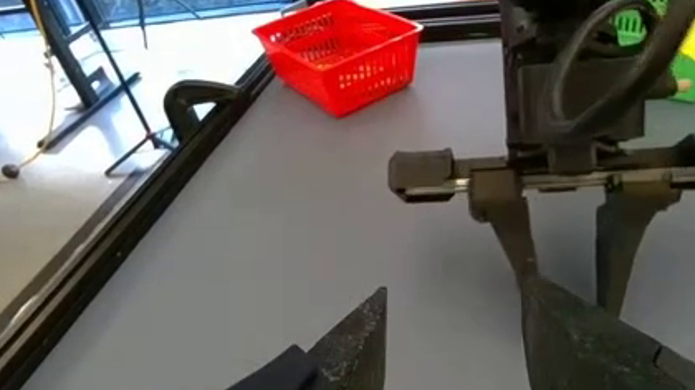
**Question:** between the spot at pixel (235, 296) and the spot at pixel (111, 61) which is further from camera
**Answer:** the spot at pixel (111, 61)

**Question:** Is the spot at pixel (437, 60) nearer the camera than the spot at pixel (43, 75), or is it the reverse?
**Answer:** the spot at pixel (437, 60)

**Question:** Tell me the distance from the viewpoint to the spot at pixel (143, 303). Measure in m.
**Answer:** 0.356 m

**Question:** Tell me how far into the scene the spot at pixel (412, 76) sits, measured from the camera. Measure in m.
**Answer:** 0.518 m

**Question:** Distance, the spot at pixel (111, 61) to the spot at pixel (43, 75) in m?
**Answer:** 0.811 m

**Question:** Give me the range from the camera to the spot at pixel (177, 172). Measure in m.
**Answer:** 0.459 m

